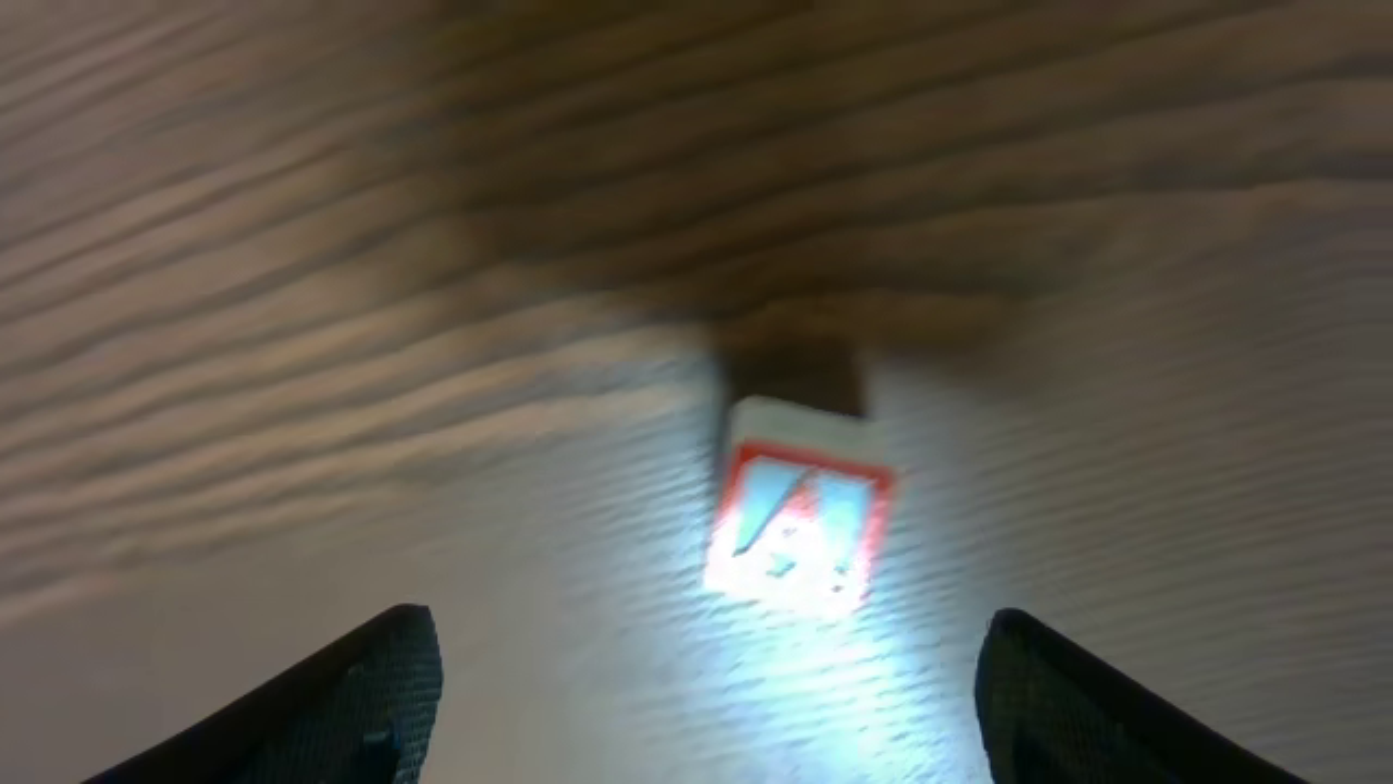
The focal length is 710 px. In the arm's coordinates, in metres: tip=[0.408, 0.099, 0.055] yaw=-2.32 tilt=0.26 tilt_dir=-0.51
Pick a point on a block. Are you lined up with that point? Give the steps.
Block: pixel (804, 530)
Where the gripper would land: (709, 539)
Offset right in the image: about 0.017 m
Offset up in the image: about 0.002 m
Image right, in the arm's axes = (cos(yaw), sin(yaw)) = (cos(-2.32), sin(-2.32)) = (-0.681, -0.732)
Image up, in the arm's axes = (-sin(yaw), cos(yaw)) = (0.732, -0.681)
Move = offset right * image right + offset up * image up = 0.017 * (-0.681, -0.732) + 0.002 * (0.732, -0.681) = (-0.010, -0.014) m
New position = tip + move = (0.408, 0.099) + (-0.010, -0.014) = (0.398, 0.085) m
Length of the move = sqrt((-0.010)^2 + (-0.014)^2) = 0.017 m
Lined up (within 0.02 m)? 0.017 < 0.02, so yes
